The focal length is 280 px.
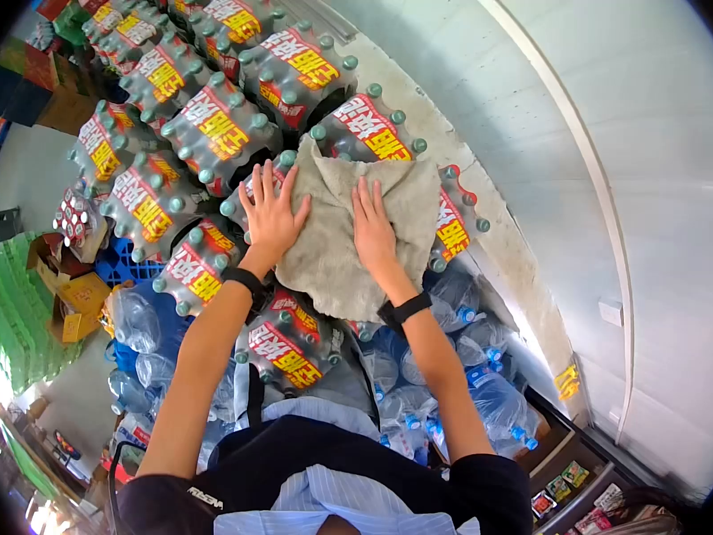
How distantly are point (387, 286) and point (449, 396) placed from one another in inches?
7.71

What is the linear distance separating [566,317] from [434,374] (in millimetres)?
891

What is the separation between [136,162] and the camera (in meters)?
0.367

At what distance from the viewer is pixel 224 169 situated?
0.440 meters

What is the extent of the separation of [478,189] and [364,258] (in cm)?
47.9

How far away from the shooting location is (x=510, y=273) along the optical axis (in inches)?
31.23

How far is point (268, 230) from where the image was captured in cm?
42.4

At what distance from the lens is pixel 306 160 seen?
0.432 m

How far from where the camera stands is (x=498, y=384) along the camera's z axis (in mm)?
1102

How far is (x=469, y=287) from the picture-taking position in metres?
1.038

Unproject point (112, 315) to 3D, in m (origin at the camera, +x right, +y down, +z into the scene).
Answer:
(-0.877, 0.179, 0.681)

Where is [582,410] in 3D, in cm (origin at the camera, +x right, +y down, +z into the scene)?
(136.5, 87.9, 105.9)

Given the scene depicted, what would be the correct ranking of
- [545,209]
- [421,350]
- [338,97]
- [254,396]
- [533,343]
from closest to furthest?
1. [421,350]
2. [254,396]
3. [338,97]
4. [545,209]
5. [533,343]

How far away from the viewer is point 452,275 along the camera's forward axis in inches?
41.30

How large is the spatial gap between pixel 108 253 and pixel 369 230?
1456 mm

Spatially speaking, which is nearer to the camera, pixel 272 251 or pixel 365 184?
pixel 272 251

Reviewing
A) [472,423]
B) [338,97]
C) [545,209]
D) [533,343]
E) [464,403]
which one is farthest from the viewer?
[533,343]

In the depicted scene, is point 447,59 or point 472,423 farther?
point 447,59

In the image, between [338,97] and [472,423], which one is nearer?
[472,423]

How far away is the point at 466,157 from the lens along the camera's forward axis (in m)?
0.683

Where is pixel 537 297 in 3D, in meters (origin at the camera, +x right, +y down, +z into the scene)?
(0.654, 0.111, 0.836)

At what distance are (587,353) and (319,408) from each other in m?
1.226

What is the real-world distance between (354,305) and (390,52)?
643 mm
